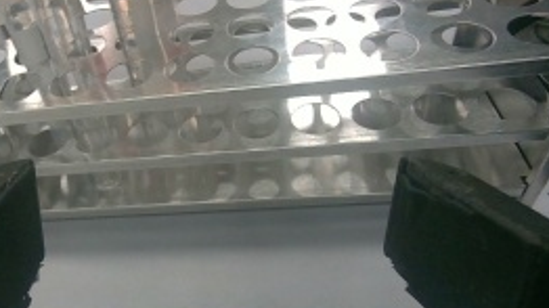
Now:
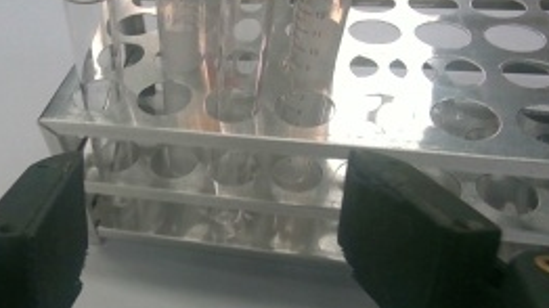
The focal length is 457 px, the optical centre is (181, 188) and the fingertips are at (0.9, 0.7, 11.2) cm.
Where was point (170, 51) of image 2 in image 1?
[23, 47]
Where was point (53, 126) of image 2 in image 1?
out of view
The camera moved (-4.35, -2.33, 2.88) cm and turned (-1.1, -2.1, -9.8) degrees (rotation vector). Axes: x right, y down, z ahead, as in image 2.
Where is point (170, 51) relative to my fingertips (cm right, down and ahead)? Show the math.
In image 1: (23, 47)
Lens distortion: small
Without the rotation = (23, 47) rotated by (1.1, 2.1, 9.8) degrees = (67, 16)
Shift in x = 67 - 170 = -103 px
Pixels from centre = 67 - 181 = -114 px
Depth = (focal length · move right - pixels from centre · move ahead) / shift = (457 · (-4.35) - (-114) · 2.88) / (-103) = (-1987.95 - (-328.32)) / (-103) = -1659.63 / (-103) = 16.1 cm
Right of the camera = (x - centre x) · depth / focal length = (170 - 181) · 16.1 / 457 = -0.4 cm
Down from the camera = (y - centre y) · depth / focal length = (51 - 188) · 16.1 / 457 = -4.8 cm
From the fingertips = (right, down, depth) - fingertips = (-0.4, -4.8, 16.1) - (0.9, 0.7, 11.2) = (-1.3, -5.5, 4.9) cm
Would the fingertips close on that exact spot? no
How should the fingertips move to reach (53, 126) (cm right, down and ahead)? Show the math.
In image 1: out of view, so can't triangulate
Depth ≈ 15.5 cm
Right of the camera = (x - centre x) · depth / focal length = (53 - 181) · 15.5 / 457 = -4.3 cm
Down from the camera = (y - centre y) · depth / focal length = (126 - 188) · 15.5 / 457 = -2.1 cm
From the fingertips = (right, down, depth) - fingertips = (-4.3, -2.1, 15.5) - (0.9, 0.7, 11.2) = (-5.2, -2.8, 4.3) cm
Would the fingertips close on that exact spot? no
